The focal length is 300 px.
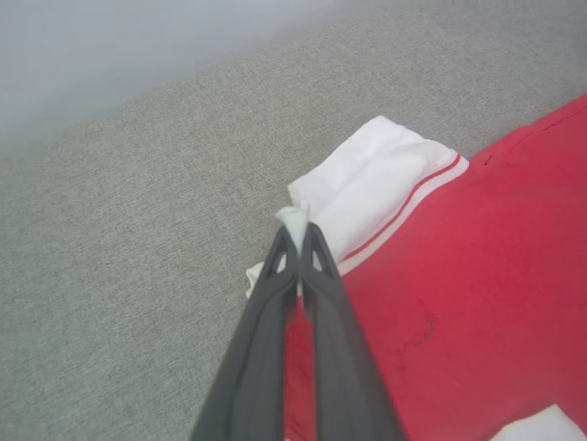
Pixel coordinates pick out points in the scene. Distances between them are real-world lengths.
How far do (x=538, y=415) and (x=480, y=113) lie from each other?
22.2 cm

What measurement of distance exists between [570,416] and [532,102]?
0.243 m

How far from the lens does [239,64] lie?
0.936 feet

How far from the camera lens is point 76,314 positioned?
0.193 metres

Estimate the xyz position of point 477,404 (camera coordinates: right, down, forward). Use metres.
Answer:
(0.108, 0.109, 0.170)

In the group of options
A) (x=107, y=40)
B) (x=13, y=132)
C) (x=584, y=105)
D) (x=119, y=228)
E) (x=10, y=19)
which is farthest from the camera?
(x=13, y=132)

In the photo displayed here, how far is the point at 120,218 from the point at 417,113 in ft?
0.804

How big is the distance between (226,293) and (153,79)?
0.388 metres

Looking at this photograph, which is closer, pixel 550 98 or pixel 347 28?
pixel 550 98

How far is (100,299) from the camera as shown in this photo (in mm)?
196

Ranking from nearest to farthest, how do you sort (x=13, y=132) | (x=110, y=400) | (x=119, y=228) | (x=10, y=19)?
1. (x=110, y=400)
2. (x=119, y=228)
3. (x=10, y=19)
4. (x=13, y=132)

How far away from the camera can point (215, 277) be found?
0.650ft

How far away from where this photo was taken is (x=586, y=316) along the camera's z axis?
0.603 feet

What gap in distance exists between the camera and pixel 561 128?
9.23 inches

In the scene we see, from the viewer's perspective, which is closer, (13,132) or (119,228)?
(119,228)

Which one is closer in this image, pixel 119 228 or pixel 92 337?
pixel 92 337

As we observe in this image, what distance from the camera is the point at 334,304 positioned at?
2.85 inches

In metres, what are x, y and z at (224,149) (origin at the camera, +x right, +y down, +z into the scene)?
(-0.054, -0.056, 0.238)

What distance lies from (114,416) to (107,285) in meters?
0.077

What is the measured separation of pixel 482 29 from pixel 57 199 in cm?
42.2

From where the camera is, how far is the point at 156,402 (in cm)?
17.4

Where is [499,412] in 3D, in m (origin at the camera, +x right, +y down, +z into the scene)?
(0.122, 0.114, 0.168)

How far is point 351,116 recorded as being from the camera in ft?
0.806
